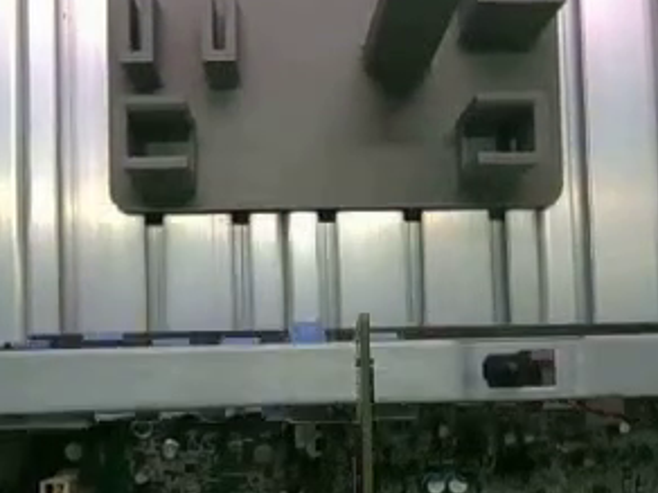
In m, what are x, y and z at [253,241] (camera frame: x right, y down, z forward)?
(-0.035, -0.001, 0.414)

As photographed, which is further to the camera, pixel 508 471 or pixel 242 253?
pixel 242 253

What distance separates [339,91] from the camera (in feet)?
1.383

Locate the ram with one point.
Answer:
(366, 485)

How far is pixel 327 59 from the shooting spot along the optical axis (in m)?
0.423

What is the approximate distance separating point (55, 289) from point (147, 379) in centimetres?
18.9

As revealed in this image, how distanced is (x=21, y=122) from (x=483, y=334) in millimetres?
232

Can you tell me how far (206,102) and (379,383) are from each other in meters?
0.219

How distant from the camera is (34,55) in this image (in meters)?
0.423

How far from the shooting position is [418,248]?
417 millimetres

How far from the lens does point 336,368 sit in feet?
0.778

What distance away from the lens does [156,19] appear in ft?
1.340

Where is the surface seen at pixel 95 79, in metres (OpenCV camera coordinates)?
(-0.108, -0.076, 0.423)

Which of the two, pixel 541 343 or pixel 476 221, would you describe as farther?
pixel 476 221

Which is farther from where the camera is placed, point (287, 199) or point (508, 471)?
point (287, 199)

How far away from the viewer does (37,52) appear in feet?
1.389

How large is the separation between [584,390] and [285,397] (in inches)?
3.20

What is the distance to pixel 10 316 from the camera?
402 mm
